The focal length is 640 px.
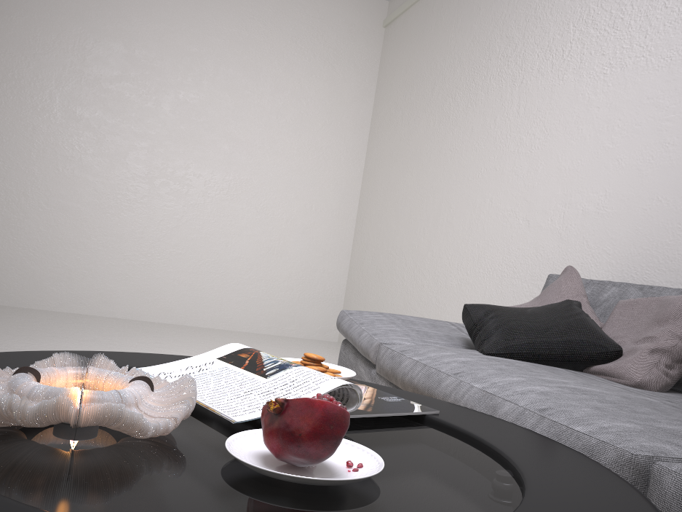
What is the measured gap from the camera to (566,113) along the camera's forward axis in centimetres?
317

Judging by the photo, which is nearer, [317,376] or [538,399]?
[317,376]

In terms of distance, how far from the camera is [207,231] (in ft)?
17.9

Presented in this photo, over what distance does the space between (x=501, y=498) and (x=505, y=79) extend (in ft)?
11.3

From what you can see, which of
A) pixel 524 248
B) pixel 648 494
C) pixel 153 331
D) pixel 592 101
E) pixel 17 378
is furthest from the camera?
pixel 153 331

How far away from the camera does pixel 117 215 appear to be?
5229mm

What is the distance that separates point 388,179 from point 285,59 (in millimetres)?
1439

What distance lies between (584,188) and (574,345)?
1336 millimetres

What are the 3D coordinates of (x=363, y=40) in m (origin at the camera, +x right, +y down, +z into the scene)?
(0.20, -1.97, 5.86)

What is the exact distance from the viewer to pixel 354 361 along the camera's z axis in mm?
2216

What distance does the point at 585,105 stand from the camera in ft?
9.99

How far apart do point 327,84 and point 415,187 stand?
159 cm

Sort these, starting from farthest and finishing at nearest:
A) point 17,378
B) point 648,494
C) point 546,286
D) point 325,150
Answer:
point 325,150 → point 546,286 → point 648,494 → point 17,378

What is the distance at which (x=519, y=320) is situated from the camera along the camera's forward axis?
1.97 metres

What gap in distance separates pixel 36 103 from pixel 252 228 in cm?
193

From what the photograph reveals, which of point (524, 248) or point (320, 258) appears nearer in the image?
point (524, 248)

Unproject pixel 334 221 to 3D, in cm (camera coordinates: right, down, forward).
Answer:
(-6, -31, 582)

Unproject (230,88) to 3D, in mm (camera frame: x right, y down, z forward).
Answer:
(-941, -1424, 5487)

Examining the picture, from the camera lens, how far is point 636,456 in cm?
102

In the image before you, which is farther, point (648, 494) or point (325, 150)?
point (325, 150)

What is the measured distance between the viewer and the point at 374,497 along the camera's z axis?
2.02ft

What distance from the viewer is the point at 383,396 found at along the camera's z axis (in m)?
1.06

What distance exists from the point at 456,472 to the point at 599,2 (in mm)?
2961
